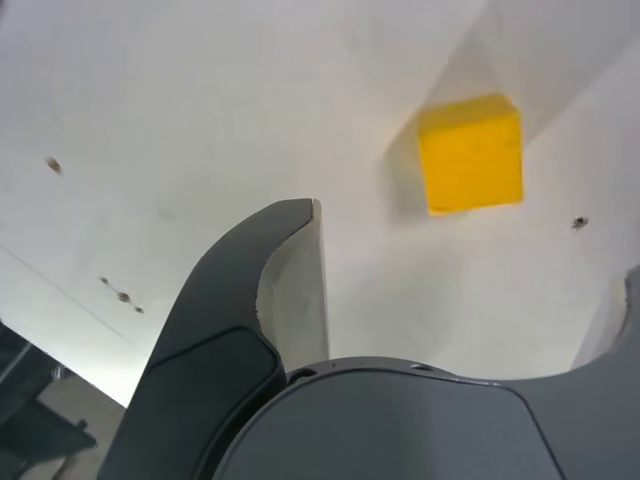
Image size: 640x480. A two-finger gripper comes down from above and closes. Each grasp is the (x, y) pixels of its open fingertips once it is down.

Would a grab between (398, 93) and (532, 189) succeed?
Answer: Yes

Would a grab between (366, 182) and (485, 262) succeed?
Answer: No

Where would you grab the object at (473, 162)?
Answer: [[400, 157], [536, 133]]

